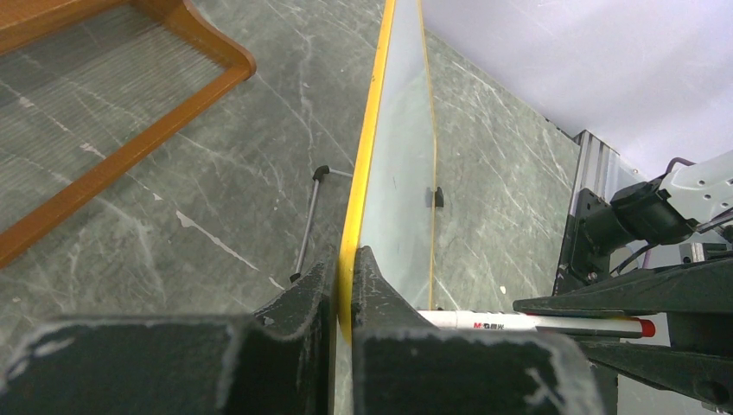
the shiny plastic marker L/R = right
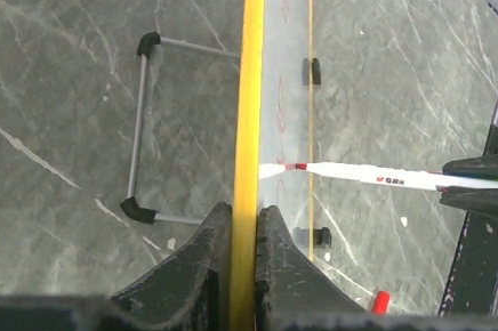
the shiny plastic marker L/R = right
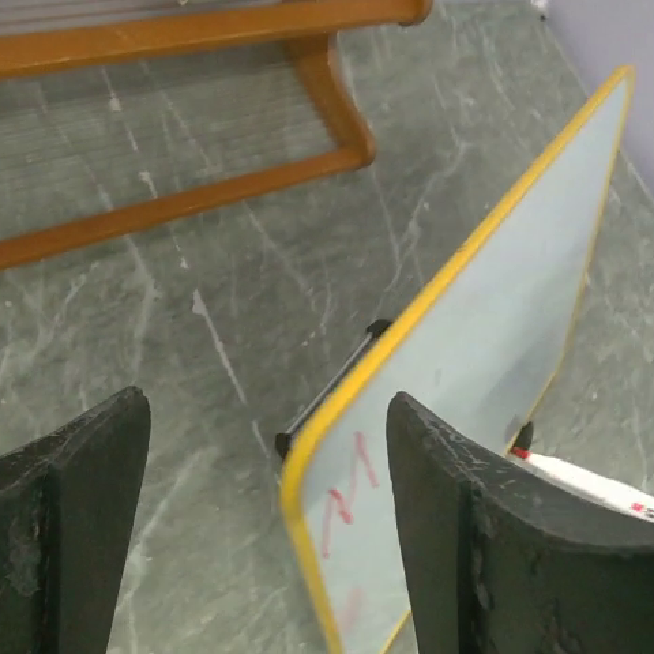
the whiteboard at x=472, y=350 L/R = right
